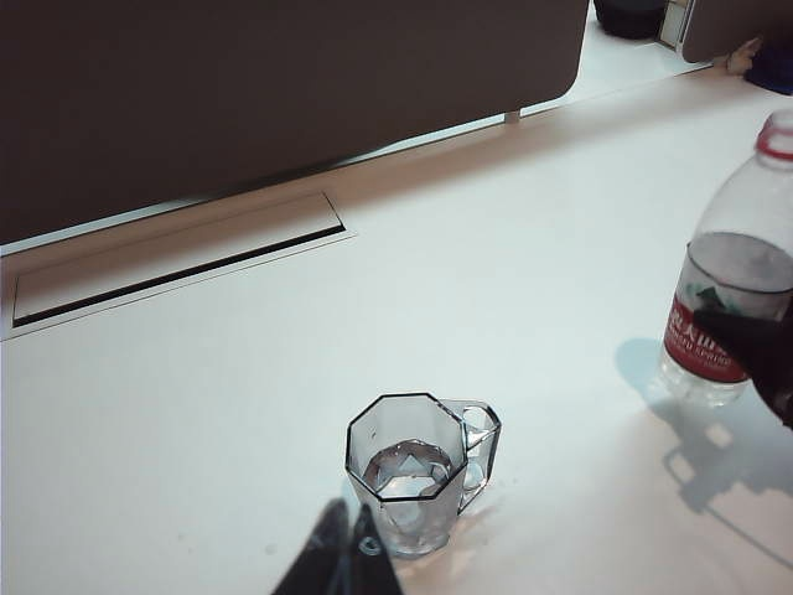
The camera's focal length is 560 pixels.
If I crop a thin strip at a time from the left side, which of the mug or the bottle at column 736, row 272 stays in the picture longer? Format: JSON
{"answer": "the bottle"}
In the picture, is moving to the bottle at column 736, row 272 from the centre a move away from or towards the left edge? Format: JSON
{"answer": "away from"}
